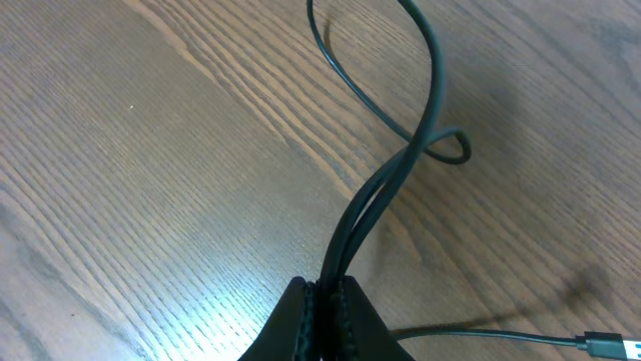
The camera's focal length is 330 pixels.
How distant is the spot at (127, 289) from the spot at (110, 258) (cm)? Round it.
3

How far is the spot at (418, 309) from me, looking through this camera (cm)? Round it.
23

depth from camera for the spot at (110, 258)
Answer in cm. Round it.
25

